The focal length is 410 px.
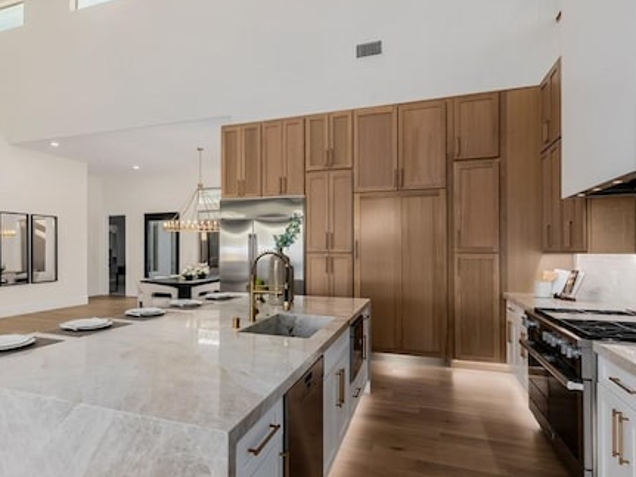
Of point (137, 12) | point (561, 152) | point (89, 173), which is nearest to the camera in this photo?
point (561, 152)

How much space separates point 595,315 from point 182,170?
8132mm

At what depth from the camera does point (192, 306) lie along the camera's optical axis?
2759mm

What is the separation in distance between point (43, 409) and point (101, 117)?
6245 millimetres

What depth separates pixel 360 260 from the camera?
487cm

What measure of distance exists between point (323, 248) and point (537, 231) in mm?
2177

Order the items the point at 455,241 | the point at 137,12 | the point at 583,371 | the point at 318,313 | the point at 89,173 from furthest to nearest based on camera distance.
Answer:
the point at 89,173, the point at 137,12, the point at 455,241, the point at 318,313, the point at 583,371

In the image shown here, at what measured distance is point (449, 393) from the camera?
3.84 meters

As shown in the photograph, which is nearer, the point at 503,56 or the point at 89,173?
the point at 503,56

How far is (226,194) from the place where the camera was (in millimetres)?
5306

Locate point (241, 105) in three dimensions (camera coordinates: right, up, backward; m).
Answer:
(-1.08, 1.81, -5.52)

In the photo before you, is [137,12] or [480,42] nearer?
[480,42]

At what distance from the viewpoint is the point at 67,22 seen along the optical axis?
6381 millimetres

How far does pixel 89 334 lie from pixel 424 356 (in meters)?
3.71

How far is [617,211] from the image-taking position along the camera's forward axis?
3.21 m

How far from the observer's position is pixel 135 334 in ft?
6.04

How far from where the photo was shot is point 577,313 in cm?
296

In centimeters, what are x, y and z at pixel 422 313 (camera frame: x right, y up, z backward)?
(110, -83, -466)

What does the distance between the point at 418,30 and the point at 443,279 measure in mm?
2888

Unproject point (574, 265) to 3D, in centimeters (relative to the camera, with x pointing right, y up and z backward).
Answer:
(235, -26, -423)

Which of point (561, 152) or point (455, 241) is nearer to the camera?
point (561, 152)

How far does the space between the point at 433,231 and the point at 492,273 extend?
0.72 meters

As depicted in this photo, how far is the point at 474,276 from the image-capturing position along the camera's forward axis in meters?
4.57
